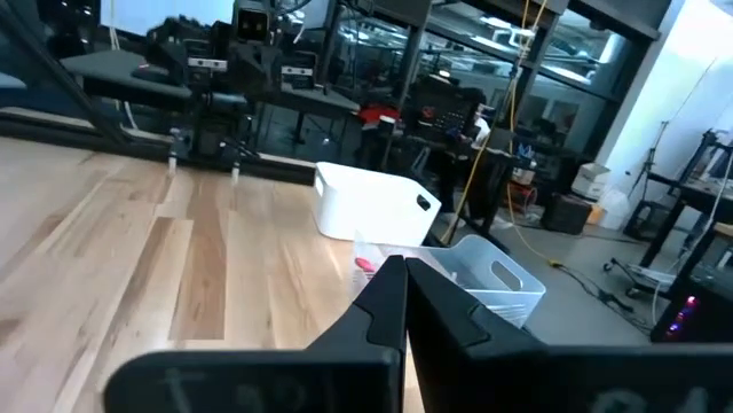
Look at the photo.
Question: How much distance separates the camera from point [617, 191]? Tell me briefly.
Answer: Point [617, 191] has a depth from the camera of 4.98 m.

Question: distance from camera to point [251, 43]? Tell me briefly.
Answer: From where the picture was taken, point [251, 43] is about 0.55 m away.

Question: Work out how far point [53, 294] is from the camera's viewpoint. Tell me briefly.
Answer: Point [53, 294] sits 0.32 m from the camera.

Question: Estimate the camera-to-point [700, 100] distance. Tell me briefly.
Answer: The range from the camera to point [700, 100] is 4.69 m.

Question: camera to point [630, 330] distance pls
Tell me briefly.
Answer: The estimated depth of point [630, 330] from the camera is 2.49 m.

